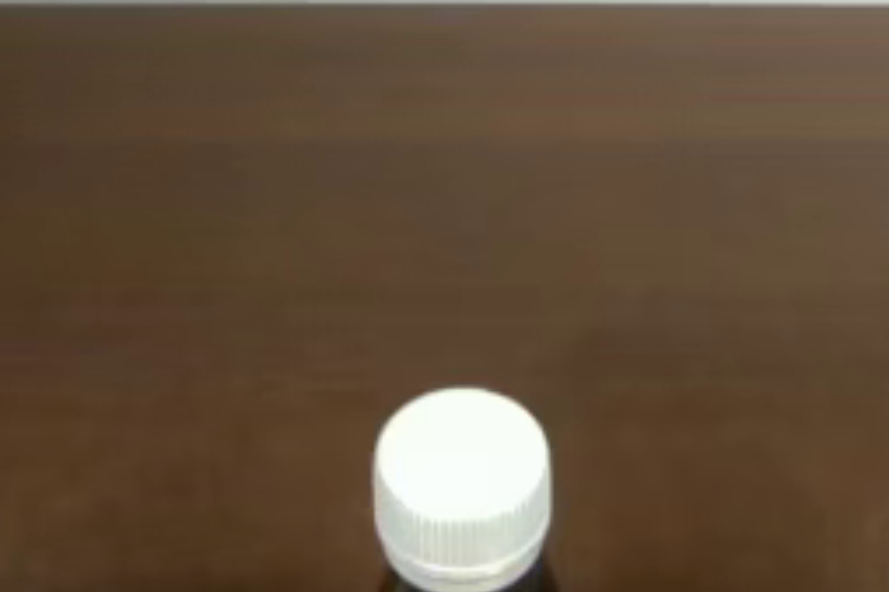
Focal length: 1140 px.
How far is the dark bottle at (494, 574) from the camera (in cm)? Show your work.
Actual size ≈ 2.7 cm
Edge pixels: (390, 574), (551, 574)
Size in the image = 551 - 390 = 161 px
Depth = focal length * actual size / size in the image = 1140 * 2.7 / 161 = 19.1 cm
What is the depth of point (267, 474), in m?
0.33
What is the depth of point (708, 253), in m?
0.43
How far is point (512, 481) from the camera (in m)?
0.18
